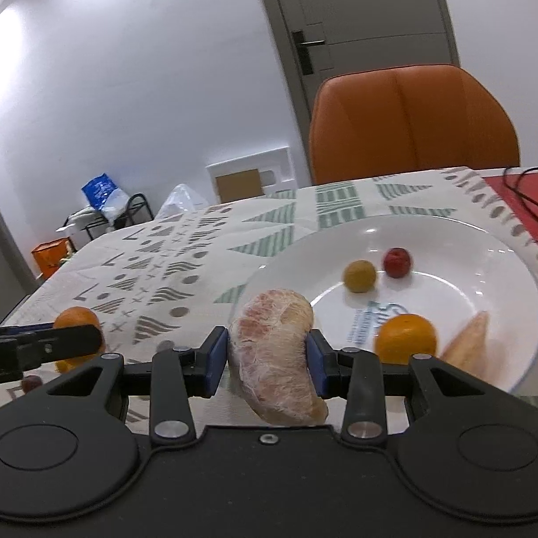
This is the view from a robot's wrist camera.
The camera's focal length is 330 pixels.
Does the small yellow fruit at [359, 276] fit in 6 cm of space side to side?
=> yes
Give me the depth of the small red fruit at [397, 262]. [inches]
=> roughly 9.8 in
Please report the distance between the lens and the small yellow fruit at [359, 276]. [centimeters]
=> roughly 25.0 cm
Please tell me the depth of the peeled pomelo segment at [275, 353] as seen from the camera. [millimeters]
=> roughly 116 mm
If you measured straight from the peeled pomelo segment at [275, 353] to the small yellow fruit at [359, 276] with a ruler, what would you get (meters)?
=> roughly 0.151 m
